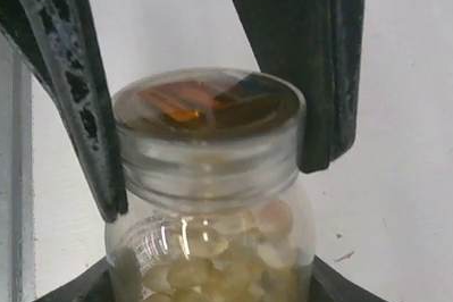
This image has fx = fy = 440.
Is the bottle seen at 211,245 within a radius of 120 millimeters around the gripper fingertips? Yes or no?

yes

